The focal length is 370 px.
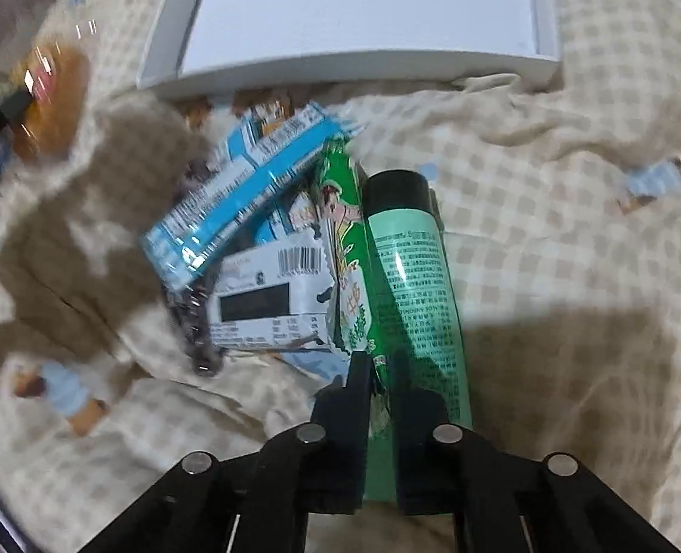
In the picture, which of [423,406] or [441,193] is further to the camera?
[441,193]

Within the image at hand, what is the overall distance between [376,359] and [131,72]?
222 mm

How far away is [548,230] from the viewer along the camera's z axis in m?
0.136

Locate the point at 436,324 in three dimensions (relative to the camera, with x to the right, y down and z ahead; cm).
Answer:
(3.3, 1.7, 12.4)

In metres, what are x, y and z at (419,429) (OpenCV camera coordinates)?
(0.019, 0.038, 0.083)

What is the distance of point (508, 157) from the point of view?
0.483ft

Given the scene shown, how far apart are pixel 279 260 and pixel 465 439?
10.0 cm

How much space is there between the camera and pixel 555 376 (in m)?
0.117

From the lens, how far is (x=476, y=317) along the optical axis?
131mm

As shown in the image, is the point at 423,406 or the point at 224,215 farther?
the point at 224,215

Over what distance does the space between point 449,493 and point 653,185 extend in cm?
15.0

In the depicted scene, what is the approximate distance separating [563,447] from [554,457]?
0.062 m

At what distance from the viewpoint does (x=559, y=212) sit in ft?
0.446

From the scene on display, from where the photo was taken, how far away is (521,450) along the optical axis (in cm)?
11.6

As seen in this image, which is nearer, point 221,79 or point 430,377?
point 430,377

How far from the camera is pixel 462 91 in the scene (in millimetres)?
154

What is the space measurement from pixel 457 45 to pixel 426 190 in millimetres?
89

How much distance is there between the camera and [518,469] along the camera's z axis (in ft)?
0.214

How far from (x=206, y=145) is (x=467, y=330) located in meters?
0.163

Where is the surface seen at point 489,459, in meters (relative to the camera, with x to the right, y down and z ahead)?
(0.031, 0.040, 0.068)

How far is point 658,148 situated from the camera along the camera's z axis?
113 millimetres
